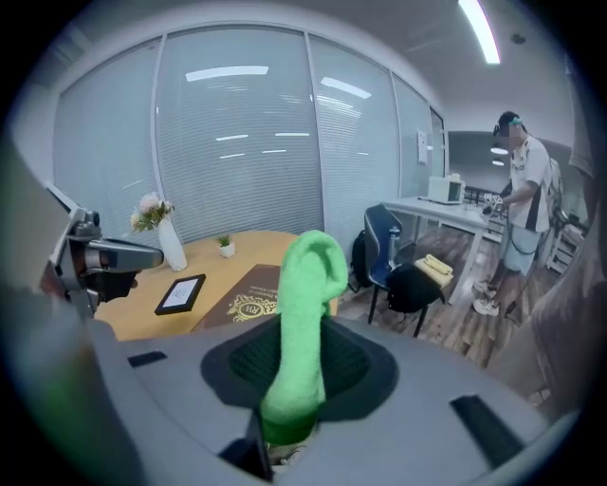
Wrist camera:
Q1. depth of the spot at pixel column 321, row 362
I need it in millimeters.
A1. 91 millimeters.

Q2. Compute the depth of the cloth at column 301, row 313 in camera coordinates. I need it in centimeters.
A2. 9.1 centimeters.

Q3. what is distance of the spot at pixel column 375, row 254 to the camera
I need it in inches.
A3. 27.9 inches.

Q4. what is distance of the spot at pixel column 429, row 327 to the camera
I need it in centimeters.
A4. 80.5 centimeters.

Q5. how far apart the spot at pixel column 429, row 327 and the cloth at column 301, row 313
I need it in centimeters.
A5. 133.1 centimeters.

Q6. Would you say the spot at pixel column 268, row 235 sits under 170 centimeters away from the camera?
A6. Yes.

